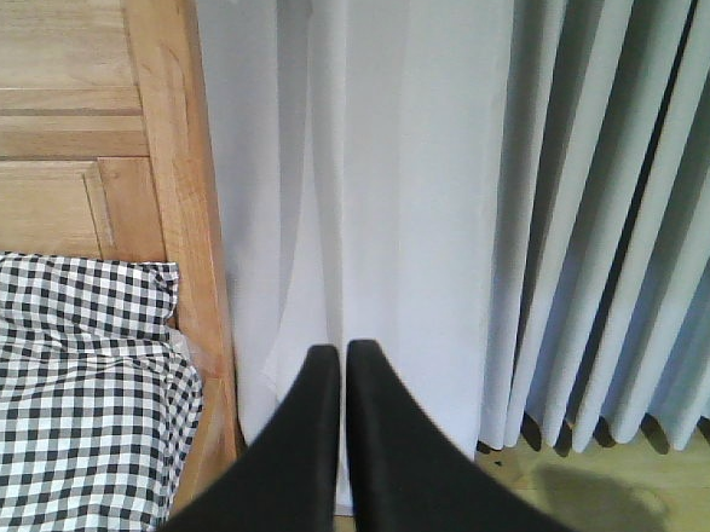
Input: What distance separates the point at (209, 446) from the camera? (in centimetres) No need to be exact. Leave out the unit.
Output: 83
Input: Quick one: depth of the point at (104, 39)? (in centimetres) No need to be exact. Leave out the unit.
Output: 66
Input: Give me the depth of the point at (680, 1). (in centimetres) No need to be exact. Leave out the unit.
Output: 83
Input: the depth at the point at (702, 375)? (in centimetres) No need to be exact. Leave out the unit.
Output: 120
